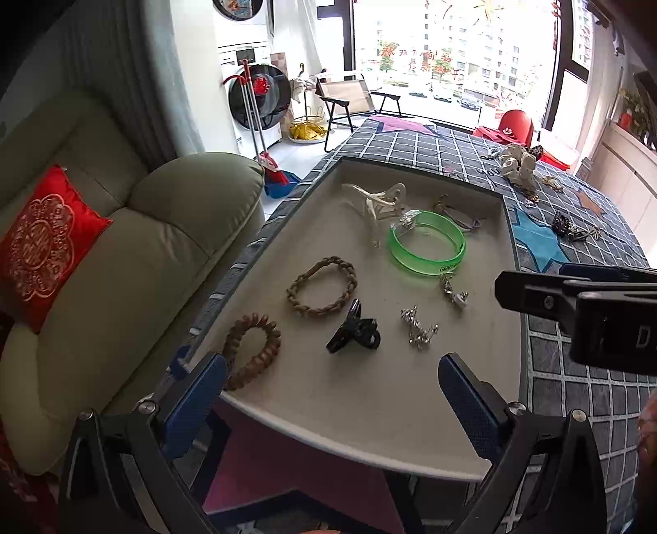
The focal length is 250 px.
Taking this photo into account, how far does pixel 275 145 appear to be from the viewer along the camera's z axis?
1.811 meters

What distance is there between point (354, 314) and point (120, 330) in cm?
41.9

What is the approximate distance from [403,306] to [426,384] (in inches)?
2.52

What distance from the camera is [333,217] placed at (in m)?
0.264

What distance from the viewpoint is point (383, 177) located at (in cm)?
28.8

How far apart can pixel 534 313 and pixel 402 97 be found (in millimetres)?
2290

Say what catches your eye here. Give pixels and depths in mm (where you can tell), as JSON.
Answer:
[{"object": "green sofa", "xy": [122, 267], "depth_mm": 370}, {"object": "green bangle", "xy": [426, 242]}, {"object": "braided bracelet", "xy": [323, 285]}, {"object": "shallow beige tray", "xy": [370, 394], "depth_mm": 154}, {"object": "brown coil hair tie", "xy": [252, 344]}, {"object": "clear clip", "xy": [380, 202]}]

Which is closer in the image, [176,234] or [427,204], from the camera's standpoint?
[427,204]

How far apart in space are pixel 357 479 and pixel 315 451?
3.2cm

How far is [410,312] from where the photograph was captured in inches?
7.21

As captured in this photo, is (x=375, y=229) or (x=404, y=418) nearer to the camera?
(x=404, y=418)

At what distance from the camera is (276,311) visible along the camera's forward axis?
0.194m

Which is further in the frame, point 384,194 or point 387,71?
point 387,71

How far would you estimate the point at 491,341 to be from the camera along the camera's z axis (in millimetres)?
168

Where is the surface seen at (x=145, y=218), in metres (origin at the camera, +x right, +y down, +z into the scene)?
(-0.433, -0.147, 0.465)

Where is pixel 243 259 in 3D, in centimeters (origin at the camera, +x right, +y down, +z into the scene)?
(-8.8, -2.2, 24.5)

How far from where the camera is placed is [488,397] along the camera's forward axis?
0.070 m

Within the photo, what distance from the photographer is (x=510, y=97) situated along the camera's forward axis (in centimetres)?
126.4
